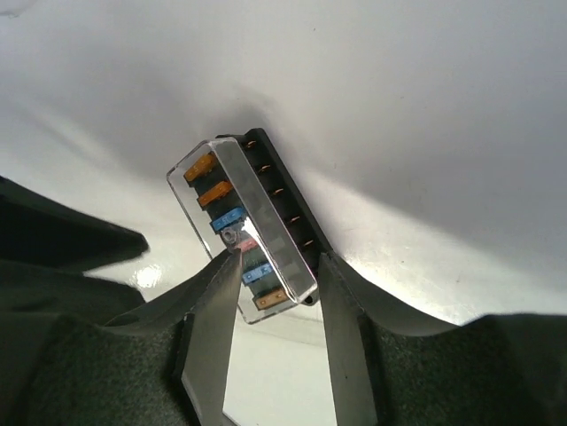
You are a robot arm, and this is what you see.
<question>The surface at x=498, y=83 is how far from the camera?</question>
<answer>approximately 14.5 centimetres</answer>
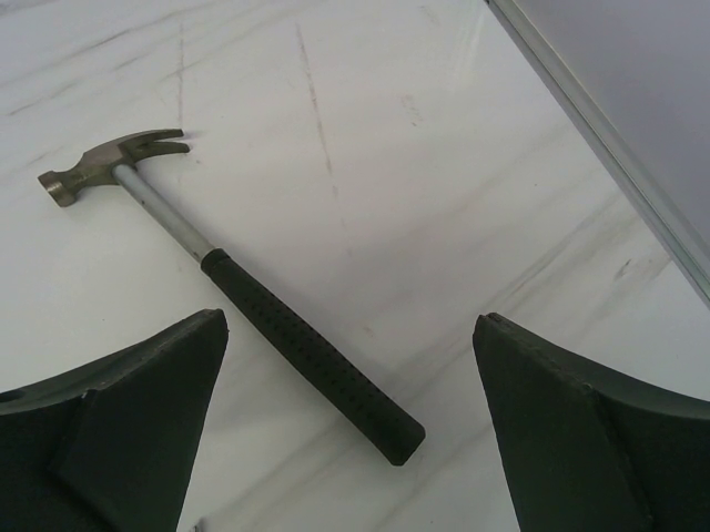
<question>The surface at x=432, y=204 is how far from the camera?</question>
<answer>approximately 26.0 centimetres</answer>
